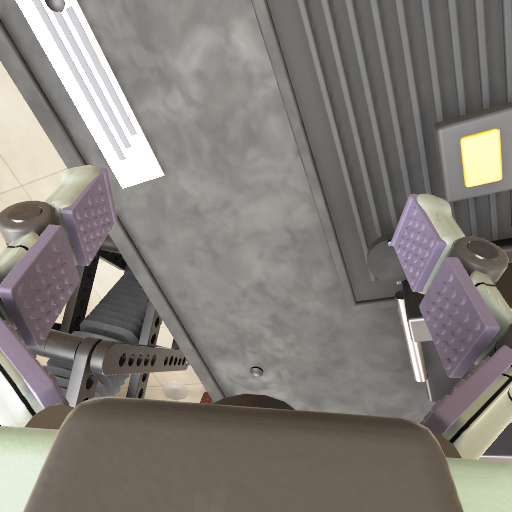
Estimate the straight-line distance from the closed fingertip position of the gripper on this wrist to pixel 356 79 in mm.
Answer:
237

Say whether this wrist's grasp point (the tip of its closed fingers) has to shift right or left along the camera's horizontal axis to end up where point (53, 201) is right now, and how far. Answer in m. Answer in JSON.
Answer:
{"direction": "left", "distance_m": 0.061}

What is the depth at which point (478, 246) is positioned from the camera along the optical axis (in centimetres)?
10.9

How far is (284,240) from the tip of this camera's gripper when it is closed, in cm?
29.1

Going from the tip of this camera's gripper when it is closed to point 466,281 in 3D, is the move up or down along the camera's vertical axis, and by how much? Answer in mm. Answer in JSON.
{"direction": "down", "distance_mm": 25}

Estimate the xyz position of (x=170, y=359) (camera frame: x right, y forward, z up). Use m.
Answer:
(-0.207, 0.902, -0.250)

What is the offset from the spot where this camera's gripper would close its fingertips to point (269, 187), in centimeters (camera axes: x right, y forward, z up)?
(1.4, 25.7, 5.4)

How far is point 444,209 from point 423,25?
0.236 metres

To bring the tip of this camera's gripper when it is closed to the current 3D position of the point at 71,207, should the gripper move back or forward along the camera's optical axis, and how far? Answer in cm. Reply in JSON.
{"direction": "back", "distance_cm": 2.8}

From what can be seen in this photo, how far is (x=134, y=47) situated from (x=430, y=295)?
13.99 inches

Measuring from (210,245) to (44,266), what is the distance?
0.360 metres

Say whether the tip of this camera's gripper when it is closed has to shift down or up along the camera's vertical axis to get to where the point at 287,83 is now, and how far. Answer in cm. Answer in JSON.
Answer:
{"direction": "up", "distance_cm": 13.2}

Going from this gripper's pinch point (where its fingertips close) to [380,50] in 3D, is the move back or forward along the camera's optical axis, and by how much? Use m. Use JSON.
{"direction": "forward", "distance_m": 0.158}

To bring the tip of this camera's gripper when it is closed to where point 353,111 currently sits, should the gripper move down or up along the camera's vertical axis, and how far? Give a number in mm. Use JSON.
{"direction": "up", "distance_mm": 108}

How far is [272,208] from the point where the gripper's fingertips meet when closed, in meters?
0.272

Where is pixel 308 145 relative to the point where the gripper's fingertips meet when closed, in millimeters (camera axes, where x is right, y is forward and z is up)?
(49, 214, 86)

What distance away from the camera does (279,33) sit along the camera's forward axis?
31.2cm

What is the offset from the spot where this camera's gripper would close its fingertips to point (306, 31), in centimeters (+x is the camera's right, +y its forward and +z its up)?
(4.0, 16.3, 16.3)

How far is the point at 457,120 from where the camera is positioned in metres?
0.303

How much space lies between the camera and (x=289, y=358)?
0.534 metres
